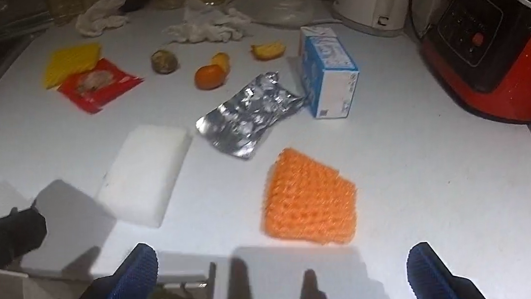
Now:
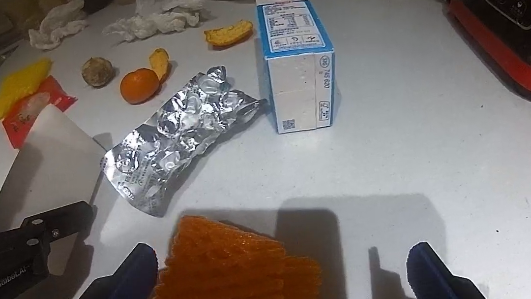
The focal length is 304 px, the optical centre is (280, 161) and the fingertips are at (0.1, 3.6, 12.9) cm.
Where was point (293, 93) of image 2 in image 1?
[331, 94]
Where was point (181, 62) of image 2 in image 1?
[234, 65]
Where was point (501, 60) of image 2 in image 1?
[454, 86]
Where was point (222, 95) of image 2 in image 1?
[275, 91]
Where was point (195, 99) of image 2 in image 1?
[259, 91]
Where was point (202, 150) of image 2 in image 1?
[270, 123]
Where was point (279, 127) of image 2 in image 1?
[317, 114]
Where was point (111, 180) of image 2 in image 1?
[205, 136]
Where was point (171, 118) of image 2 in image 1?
[244, 101]
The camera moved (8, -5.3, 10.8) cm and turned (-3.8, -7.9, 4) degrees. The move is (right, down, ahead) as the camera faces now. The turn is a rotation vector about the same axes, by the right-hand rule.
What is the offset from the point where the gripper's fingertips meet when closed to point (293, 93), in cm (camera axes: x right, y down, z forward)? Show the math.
Same point in image 1: (331, 94)
Lens distortion: small
Corrected for the turn = (331, 94) rotated by (3.8, 7.9, -4) degrees = (371, 65)
Shift in x = 371 - 293 = 78 px
Pixels from centre = 371 - 280 = 91 px
Depth = (focal length × move right - pixels from centre × move ahead) / shift = (304 × 8 - 91 × 10.8) / 78 = (2432 - 982.8) / 78 = 1449.2 / 78 = 18.6 cm
Right of the camera = (x - centre x) × depth / focal length = (293 - 280) × 18.6 / 304 = 0.8 cm
Down from the camera = (y - centre y) × depth / focal length = (93 - 161) × 18.6 / 304 = -4.2 cm
Offset = (right, down, depth) - fingertips = (0.8, -4.2, 18.6) - (0.1, 3.6, 12.9) = (0.7, -7.8, 5.7) cm
Is that point where the fingertips would close? no
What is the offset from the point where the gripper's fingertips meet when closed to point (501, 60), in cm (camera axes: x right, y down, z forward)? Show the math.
Same point in image 1: (454, 86)
Lens distortion: too large to triangulate
Depth ≈ 22.6 cm
Right of the camera ≈ 21.4 cm
Down from the camera ≈ -9.7 cm
Offset = (right, down, depth) - fingertips = (21.4, -9.7, 22.6) - (0.1, 3.6, 12.9) = (21.3, -13.3, 9.7) cm
Is that point where the fingertips would close? no
